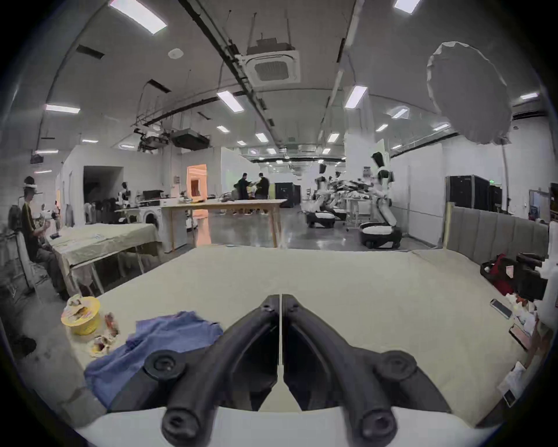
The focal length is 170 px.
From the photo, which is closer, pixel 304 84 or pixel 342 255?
pixel 342 255

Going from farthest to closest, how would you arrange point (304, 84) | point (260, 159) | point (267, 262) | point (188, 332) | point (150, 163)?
point (260, 159), point (150, 163), point (304, 84), point (267, 262), point (188, 332)

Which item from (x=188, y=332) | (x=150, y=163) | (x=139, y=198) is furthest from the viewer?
(x=150, y=163)

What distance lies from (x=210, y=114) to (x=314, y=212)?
6979 mm

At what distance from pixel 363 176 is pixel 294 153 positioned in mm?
4150

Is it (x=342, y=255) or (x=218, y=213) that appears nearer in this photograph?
(x=342, y=255)

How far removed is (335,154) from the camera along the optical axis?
7455mm

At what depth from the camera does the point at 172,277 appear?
68.1 cm

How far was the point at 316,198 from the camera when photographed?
3959 millimetres

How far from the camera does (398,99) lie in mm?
4343

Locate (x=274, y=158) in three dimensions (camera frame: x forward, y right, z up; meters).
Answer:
(7.706, -0.231, 3.205)

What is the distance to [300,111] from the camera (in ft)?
21.066

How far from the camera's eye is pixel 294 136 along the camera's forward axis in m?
7.958

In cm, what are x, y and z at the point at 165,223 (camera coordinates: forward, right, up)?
(209.8, -169.6, 1.3)

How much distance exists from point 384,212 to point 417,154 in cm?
146.1

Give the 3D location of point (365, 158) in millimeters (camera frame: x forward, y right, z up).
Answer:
(5113, 3068, 2326)

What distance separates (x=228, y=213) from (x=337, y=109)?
6.551 metres

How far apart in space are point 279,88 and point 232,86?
2.303 meters

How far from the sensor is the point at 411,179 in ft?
8.282

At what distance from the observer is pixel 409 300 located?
44.9 cm

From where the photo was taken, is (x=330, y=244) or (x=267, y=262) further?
(x=330, y=244)

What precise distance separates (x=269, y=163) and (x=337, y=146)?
3.490 meters

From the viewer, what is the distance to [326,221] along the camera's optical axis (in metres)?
3.727
